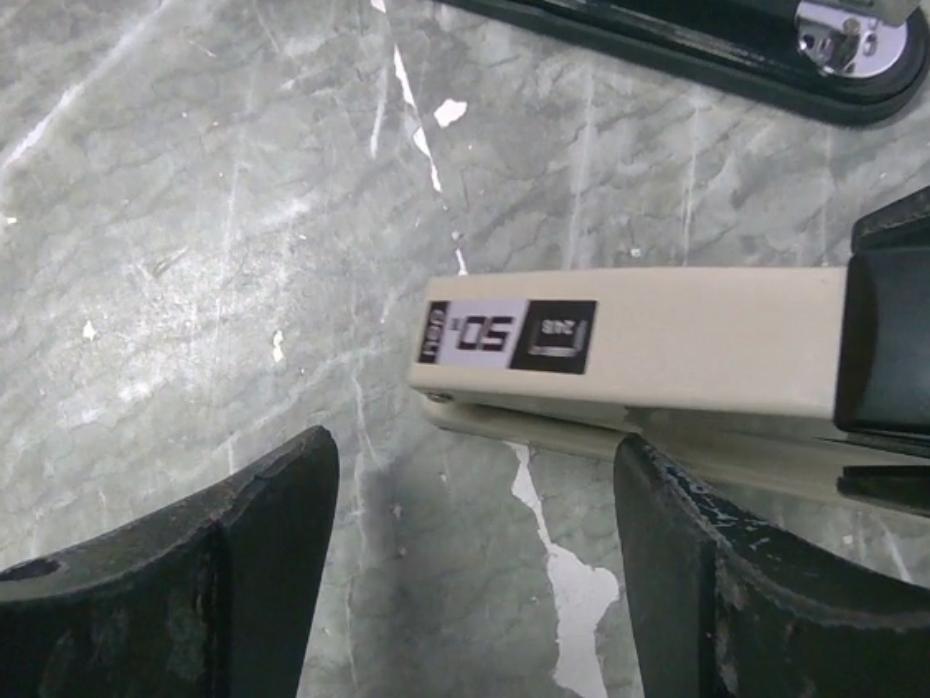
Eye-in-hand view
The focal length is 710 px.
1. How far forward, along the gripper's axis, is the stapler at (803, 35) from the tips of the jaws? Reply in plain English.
9.6 cm forward.
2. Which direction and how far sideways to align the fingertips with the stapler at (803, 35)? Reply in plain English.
8.1 cm to the right, more or less.
